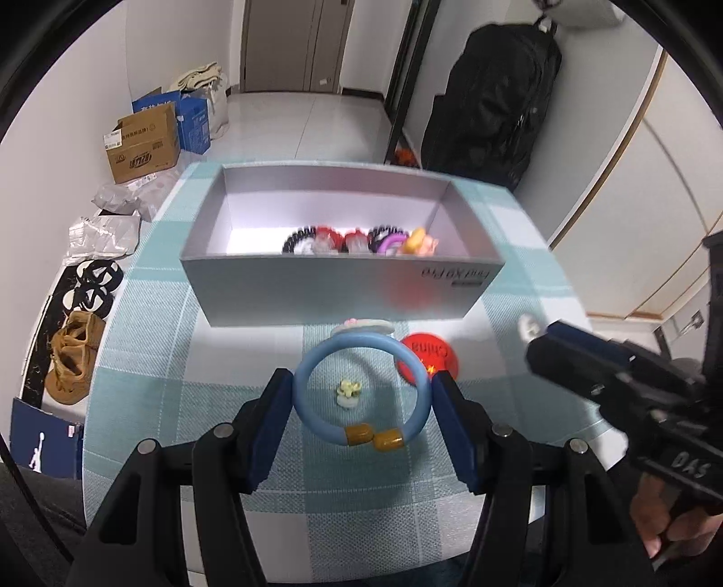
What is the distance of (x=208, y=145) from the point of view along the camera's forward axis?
1.026 meters

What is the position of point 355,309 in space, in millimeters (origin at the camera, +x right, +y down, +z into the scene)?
(-3, 1, 168)

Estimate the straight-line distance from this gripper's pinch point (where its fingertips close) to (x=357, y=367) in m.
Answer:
0.035

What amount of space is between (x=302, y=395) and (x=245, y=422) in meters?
0.034

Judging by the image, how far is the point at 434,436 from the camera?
147mm

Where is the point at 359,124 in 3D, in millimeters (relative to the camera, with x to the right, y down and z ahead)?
(-13, -1119, 1435)

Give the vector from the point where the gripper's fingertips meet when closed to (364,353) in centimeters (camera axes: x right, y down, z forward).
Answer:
(0.2, -0.6, 4.1)

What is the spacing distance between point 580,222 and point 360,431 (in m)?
0.528

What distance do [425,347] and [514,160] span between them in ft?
1.479

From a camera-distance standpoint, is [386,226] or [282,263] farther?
[386,226]

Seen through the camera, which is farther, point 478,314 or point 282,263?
point 478,314

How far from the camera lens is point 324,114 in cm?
146.6

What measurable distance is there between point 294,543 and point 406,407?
101 mm

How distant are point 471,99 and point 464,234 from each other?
0.391 m

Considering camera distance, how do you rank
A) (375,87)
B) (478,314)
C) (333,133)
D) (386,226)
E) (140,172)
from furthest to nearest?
(375,87), (333,133), (140,172), (386,226), (478,314)

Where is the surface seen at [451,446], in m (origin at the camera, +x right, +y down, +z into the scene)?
(0.031, 0.048, 0.084)

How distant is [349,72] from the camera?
5.428 ft

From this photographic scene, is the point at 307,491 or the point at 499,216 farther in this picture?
the point at 499,216

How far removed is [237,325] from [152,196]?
2.813 feet

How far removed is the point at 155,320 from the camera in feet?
0.501

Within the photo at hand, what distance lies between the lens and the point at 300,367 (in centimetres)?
11.5

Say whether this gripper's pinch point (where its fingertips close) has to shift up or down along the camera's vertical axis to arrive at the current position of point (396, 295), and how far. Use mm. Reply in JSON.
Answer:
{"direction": "up", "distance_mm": 42}

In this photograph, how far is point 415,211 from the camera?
226mm

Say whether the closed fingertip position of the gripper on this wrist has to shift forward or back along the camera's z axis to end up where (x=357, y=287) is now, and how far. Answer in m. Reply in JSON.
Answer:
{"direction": "forward", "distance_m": 0.019}

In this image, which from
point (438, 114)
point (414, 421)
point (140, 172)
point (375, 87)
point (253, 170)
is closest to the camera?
point (414, 421)

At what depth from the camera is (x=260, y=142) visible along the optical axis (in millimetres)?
1132

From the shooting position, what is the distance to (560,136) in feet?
1.114
